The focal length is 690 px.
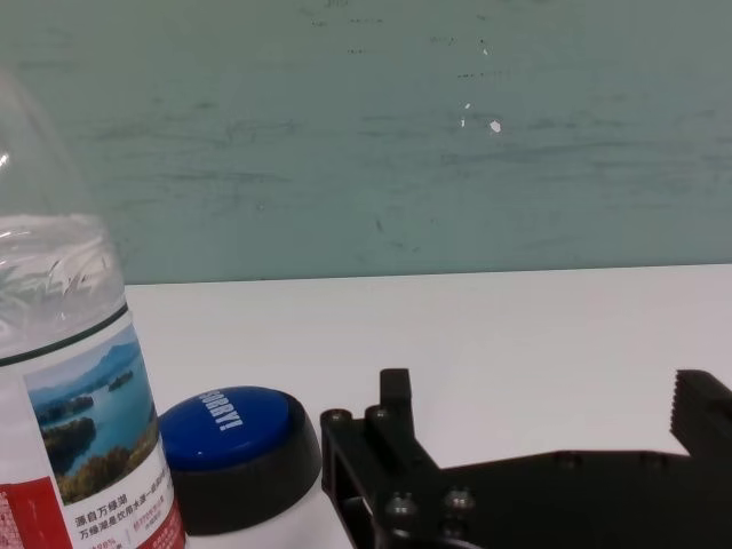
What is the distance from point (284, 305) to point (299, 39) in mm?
224

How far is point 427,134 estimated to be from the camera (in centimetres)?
58.8

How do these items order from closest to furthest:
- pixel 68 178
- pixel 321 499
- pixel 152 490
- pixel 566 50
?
1. pixel 152 490
2. pixel 321 499
3. pixel 566 50
4. pixel 68 178

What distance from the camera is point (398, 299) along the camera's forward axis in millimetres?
582

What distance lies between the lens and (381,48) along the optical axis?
571 mm

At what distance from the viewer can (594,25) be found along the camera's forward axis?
536 millimetres

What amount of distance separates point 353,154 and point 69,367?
0.442 meters

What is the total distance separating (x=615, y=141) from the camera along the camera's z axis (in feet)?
1.848

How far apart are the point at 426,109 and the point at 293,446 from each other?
353mm

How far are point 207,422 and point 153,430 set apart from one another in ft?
0.320

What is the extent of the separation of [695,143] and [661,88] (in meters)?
0.052

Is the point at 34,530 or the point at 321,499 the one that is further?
the point at 321,499

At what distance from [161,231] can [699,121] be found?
0.480 meters

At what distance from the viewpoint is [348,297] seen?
598 mm

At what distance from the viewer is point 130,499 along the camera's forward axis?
0.678 ft

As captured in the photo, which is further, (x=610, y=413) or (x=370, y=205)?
(x=370, y=205)

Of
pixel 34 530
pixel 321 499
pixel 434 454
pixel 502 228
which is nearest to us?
pixel 34 530

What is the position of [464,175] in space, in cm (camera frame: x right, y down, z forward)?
(7.6, -9.3, 59.4)

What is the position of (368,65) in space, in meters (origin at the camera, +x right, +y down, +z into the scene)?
(-0.006, -0.181, 0.577)

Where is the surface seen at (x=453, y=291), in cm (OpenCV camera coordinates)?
(6.5, 0.6, 58.6)

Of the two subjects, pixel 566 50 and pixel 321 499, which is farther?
pixel 566 50

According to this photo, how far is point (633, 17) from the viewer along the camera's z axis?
0.530 metres

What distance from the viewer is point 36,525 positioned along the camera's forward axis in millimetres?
191
